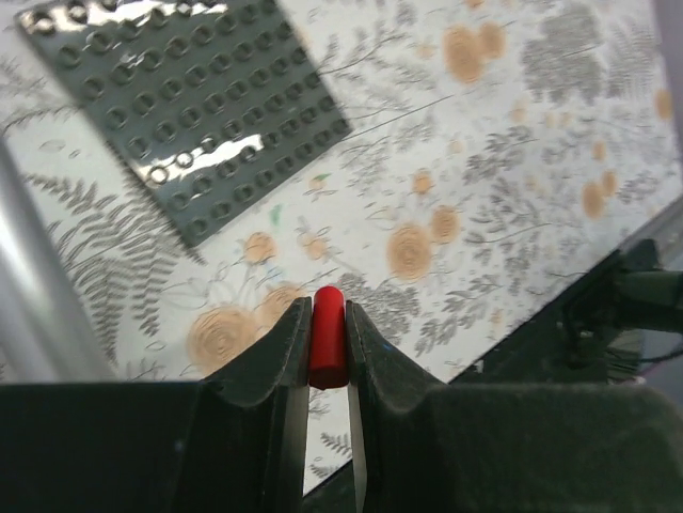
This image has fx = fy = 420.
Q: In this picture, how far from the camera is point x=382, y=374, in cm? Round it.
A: It's roughly 9 cm from the lens.
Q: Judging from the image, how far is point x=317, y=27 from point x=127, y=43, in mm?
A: approx 121 mm
